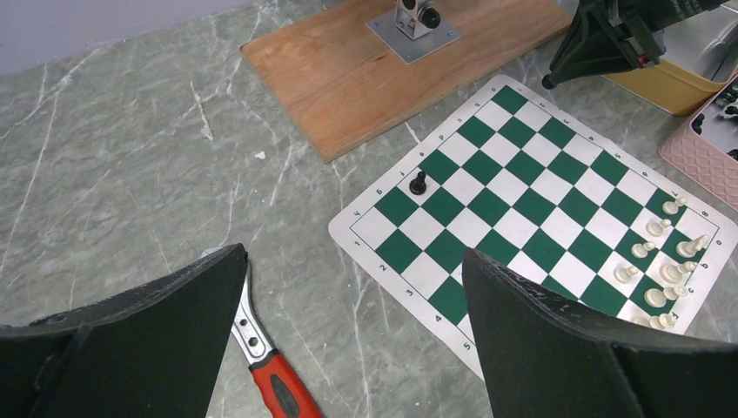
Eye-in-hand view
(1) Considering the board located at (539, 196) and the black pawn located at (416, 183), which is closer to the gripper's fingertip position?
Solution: The black pawn
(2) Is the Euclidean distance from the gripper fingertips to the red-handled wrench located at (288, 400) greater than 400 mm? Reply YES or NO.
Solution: NO
